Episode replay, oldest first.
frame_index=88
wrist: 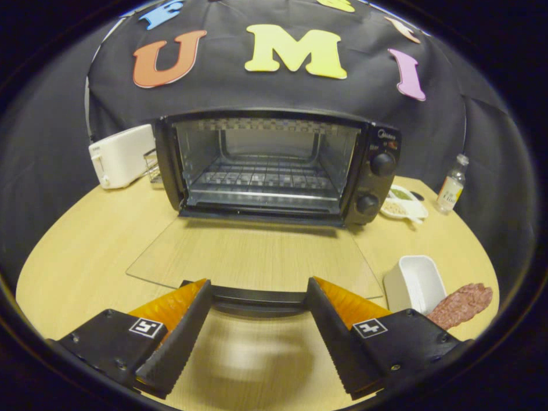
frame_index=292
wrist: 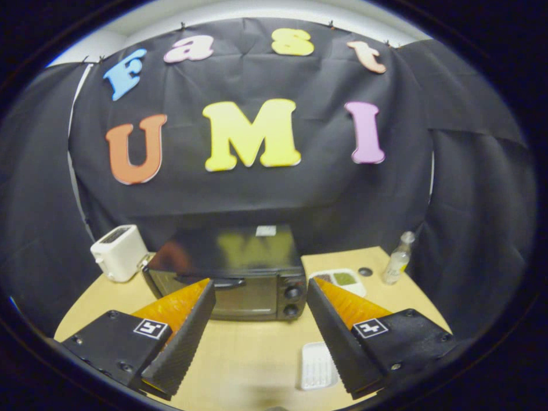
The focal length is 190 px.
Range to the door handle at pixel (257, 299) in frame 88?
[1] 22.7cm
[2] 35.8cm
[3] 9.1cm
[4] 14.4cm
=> [4] 14.4cm
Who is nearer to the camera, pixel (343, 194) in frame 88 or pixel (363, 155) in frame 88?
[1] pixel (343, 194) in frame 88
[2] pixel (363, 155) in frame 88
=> [2] pixel (363, 155) in frame 88
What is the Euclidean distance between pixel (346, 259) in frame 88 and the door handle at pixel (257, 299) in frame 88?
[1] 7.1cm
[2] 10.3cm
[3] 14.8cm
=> [3] 14.8cm
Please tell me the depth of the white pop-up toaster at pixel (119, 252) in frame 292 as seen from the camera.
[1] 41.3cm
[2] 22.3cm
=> [1] 41.3cm
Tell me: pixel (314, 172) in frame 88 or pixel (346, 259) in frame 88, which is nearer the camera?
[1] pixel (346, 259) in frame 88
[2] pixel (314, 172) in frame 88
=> [1] pixel (346, 259) in frame 88
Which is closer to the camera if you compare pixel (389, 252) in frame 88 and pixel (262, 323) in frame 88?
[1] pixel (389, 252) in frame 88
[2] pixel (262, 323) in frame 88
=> [2] pixel (262, 323) in frame 88
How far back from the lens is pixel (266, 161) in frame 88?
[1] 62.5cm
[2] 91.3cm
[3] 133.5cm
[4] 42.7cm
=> [4] 42.7cm
